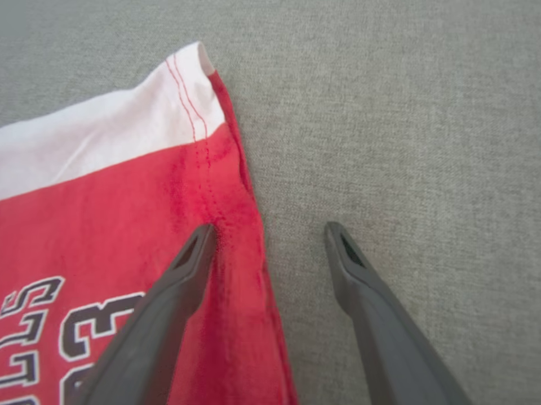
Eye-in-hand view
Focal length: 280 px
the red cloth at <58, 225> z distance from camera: 4.7 in
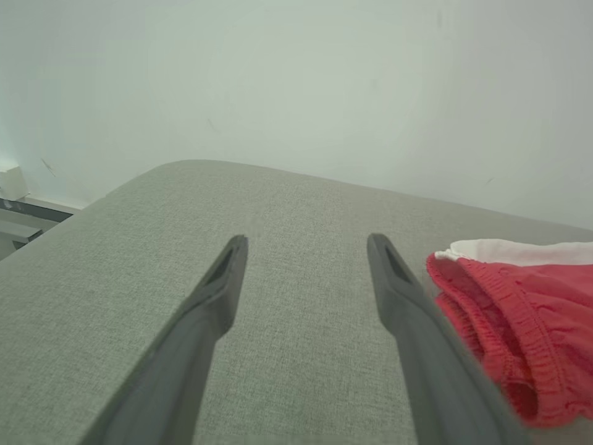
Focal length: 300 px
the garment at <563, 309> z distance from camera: 7.1 in
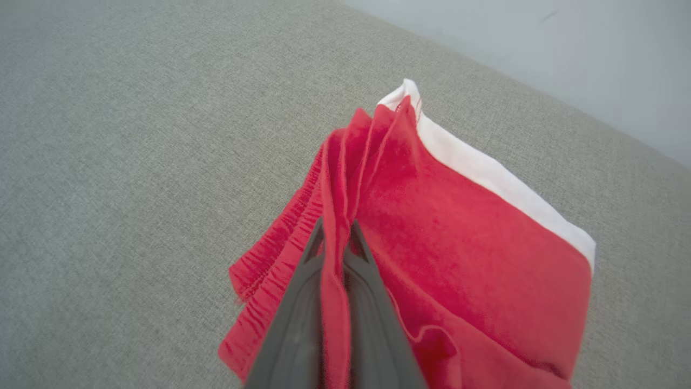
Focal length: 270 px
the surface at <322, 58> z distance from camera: 9.3 in
